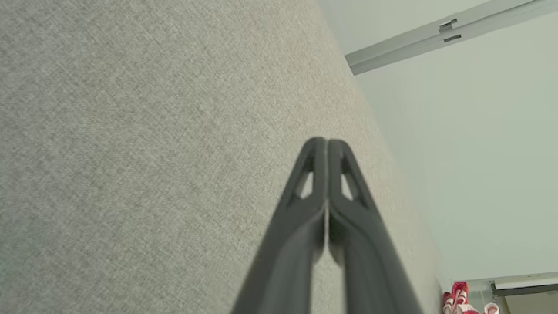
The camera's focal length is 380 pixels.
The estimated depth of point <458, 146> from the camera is 33 inches.
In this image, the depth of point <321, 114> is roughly 13 inches.
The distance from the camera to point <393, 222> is 17 inches.
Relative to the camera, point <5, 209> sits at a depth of 5 inches.
